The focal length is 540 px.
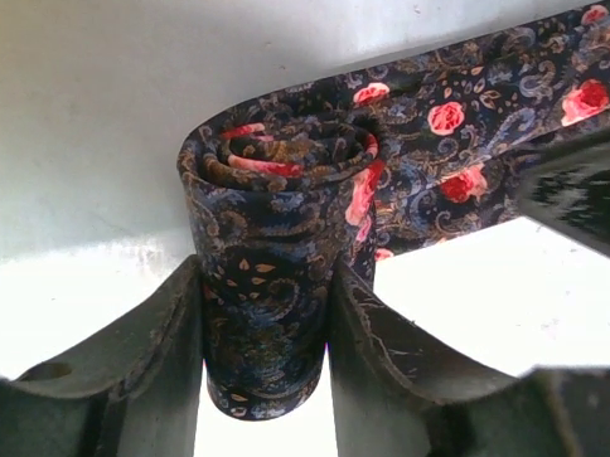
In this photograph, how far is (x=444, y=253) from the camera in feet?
0.685

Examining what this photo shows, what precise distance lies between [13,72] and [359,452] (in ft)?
0.380

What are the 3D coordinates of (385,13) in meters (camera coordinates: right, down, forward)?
(0.023, -0.064, 0.159)

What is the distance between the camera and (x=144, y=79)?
140mm

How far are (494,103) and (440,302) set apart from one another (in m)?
0.082

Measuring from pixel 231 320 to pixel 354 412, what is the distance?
3.5 centimetres

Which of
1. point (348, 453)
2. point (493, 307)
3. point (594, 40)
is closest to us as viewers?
point (348, 453)

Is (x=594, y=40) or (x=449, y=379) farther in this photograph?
(x=594, y=40)

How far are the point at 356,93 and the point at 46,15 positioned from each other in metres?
0.086

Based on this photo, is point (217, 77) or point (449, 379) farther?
point (217, 77)

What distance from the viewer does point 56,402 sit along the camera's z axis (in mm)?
43

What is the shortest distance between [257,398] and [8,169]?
0.086 metres

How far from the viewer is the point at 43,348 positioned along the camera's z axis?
0.160 m

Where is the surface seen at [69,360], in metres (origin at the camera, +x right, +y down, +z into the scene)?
(-0.034, 0.019, 0.078)

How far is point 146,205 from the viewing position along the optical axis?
0.155 meters

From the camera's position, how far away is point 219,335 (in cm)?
12.3

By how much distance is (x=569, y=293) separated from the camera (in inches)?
9.79

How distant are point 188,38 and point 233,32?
0.013m

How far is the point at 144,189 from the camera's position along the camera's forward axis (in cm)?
15.2

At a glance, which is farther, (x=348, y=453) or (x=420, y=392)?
(x=348, y=453)

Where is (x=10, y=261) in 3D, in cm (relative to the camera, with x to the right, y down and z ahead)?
(-8.2, 0.9, 14.6)

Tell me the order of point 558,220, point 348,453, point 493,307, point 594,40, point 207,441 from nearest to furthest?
1. point 348,453
2. point 558,220
3. point 594,40
4. point 207,441
5. point 493,307

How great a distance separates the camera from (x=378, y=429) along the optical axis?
0.252ft
